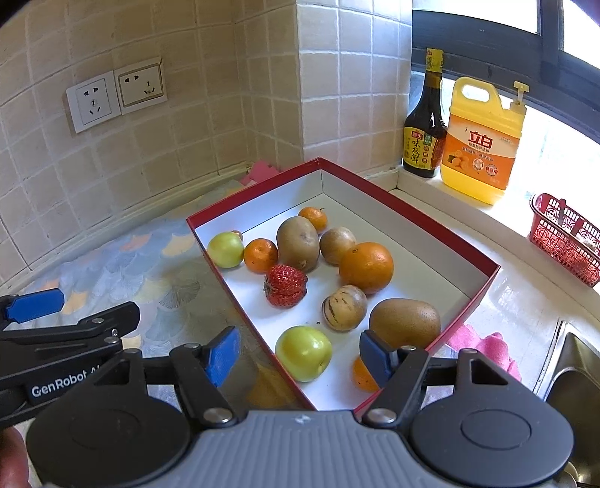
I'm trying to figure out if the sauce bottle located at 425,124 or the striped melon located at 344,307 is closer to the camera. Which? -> The striped melon
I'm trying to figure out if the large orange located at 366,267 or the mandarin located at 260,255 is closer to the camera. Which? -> The large orange
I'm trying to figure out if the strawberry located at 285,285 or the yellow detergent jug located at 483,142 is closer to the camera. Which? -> The strawberry
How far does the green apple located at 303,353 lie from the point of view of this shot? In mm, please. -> Approx. 225 millimetres
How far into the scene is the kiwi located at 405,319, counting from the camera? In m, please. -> Approx. 0.222 metres
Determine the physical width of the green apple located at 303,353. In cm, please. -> Approx. 4.6 centimetres
